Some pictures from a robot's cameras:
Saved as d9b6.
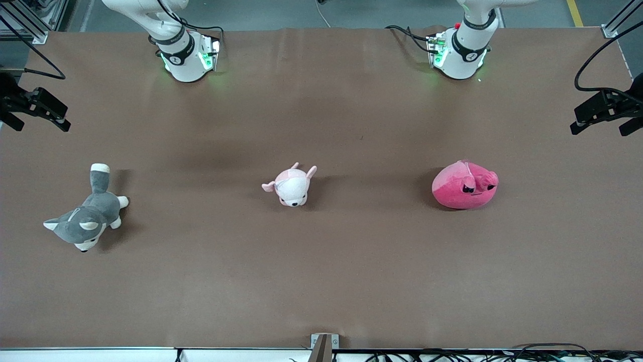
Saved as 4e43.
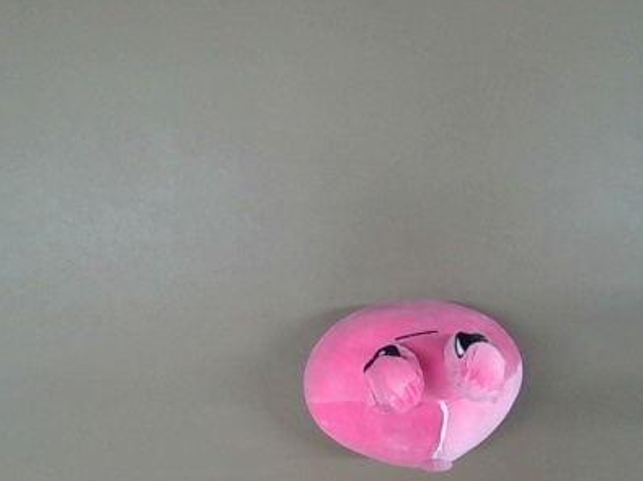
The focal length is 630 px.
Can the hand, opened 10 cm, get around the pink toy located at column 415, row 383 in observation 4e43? no
